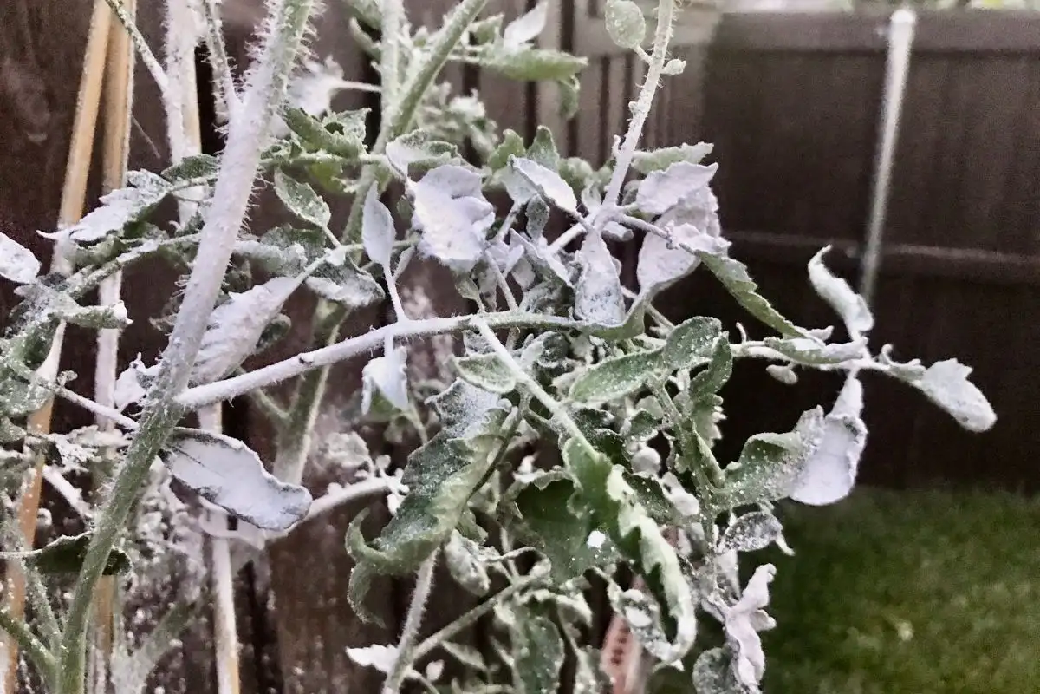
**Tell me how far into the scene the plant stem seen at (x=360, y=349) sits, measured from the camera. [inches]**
13.4 inches.

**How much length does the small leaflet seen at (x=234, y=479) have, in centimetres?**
4.9 centimetres.

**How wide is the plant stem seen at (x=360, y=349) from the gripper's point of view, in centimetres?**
0.5 centimetres.

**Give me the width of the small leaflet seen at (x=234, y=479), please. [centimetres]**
2.0 centimetres.

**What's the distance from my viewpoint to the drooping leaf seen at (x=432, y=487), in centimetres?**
32.6 centimetres.

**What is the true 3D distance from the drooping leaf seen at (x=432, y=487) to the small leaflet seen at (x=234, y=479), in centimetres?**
6.7 centimetres.

